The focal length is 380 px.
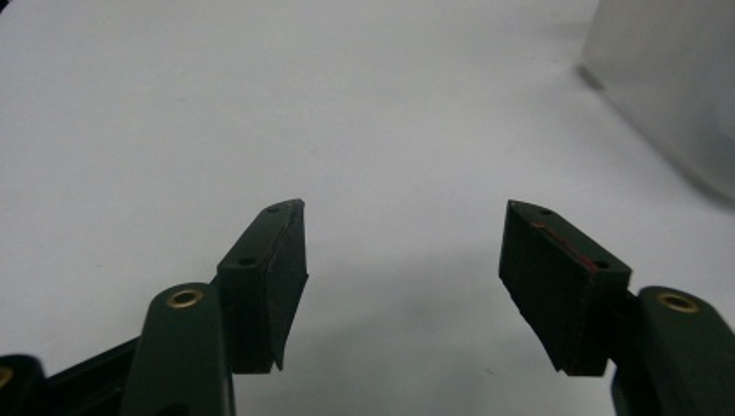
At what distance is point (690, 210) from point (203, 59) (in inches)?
10.27

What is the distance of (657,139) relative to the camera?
18.4cm

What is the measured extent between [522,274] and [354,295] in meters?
0.060

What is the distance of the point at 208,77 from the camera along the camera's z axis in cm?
21.3

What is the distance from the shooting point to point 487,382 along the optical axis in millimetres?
113

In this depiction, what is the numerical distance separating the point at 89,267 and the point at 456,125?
0.168 m

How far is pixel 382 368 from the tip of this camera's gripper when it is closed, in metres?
0.042

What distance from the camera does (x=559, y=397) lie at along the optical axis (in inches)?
4.38

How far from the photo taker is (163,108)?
0.194 metres

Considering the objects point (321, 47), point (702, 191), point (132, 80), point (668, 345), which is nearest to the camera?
point (668, 345)

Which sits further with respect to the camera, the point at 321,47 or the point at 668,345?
the point at 321,47

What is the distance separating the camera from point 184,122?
187 mm

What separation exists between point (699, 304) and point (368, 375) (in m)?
0.083

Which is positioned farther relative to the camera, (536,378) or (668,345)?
(536,378)

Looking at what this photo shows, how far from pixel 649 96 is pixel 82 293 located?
0.827ft

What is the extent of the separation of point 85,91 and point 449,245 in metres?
0.208

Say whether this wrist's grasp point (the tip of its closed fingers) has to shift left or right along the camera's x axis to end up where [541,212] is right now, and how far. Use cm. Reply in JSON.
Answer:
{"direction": "right", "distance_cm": 3.3}

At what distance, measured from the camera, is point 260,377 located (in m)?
0.113

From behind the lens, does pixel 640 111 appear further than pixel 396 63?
No

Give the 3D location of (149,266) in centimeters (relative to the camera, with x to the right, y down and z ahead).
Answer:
(-7.9, 2.1, 13.6)

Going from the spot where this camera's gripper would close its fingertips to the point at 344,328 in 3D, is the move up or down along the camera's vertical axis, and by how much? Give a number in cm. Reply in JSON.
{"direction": "down", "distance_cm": 3.2}

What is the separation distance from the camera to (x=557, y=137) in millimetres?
186

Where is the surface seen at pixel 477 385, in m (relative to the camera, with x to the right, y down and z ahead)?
(0.033, 0.053, 0.113)

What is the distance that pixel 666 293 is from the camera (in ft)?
0.216

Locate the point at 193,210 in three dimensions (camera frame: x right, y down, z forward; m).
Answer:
(-0.071, 0.001, 0.152)

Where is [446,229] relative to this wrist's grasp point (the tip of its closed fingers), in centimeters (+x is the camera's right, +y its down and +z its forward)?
(2.1, 0.1, 3.6)

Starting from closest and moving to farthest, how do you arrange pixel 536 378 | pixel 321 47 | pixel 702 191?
pixel 536 378 < pixel 702 191 < pixel 321 47
